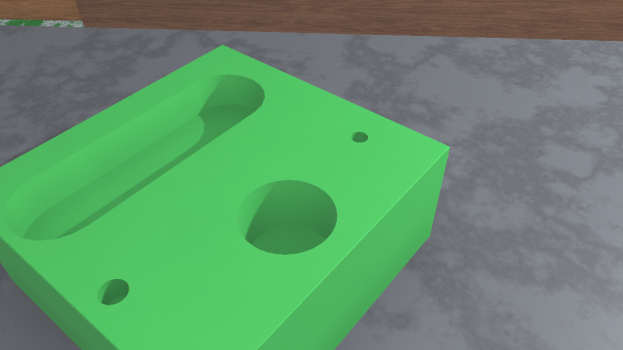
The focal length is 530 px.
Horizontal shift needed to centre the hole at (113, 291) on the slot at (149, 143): 0.101 meters
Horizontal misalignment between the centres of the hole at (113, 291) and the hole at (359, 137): 0.156 meters
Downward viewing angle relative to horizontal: 43°
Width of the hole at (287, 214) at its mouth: 0.050 meters
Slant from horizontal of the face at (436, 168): 89°
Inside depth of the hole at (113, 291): 0.013 meters
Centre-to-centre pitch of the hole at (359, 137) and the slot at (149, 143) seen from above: 0.121 meters
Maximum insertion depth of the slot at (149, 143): 0.025 meters
